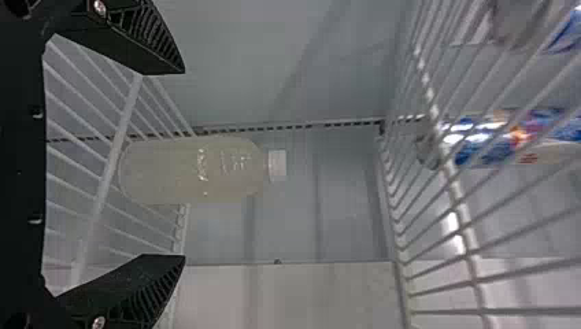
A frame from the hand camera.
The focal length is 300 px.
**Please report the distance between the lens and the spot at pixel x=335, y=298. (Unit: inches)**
13.8 inches

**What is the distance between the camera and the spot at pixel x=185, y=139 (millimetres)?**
280 millimetres

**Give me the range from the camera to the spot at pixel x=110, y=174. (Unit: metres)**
0.251 metres

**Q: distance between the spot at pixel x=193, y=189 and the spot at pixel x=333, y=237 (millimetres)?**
209 millimetres

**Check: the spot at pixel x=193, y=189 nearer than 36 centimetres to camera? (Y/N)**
Y

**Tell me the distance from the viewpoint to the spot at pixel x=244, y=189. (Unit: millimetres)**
280 millimetres

